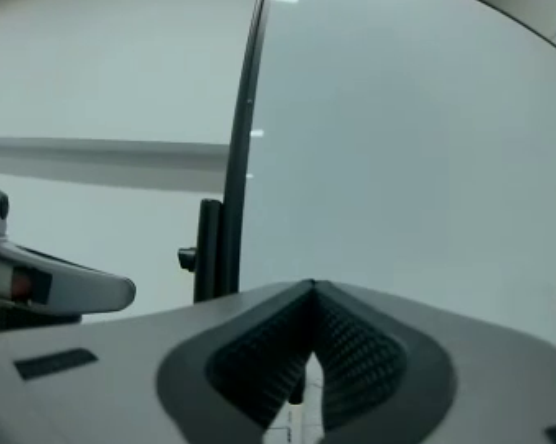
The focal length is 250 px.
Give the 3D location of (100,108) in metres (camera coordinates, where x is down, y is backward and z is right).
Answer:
(-0.415, -0.860, -0.750)

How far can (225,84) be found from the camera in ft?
2.896

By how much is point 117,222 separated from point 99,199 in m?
0.134

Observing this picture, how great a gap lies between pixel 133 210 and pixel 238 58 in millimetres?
764

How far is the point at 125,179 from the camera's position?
0.966 m

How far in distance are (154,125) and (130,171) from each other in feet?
0.793

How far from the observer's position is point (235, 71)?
35.12 inches

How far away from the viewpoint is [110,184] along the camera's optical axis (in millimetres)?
963

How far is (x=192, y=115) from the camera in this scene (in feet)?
2.837

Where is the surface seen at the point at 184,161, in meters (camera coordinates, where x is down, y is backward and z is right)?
(-0.234, -0.982, -0.388)

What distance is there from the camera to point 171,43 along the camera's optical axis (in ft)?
2.948

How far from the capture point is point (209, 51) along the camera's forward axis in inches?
35.33

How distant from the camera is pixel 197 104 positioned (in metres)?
0.869

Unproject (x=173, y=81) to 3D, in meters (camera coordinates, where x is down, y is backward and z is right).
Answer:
(-0.547, -0.878, -0.450)

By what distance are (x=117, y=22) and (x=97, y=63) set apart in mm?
280

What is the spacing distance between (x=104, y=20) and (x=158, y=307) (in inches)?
55.19

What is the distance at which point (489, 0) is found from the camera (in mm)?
874

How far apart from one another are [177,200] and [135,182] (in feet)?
0.671
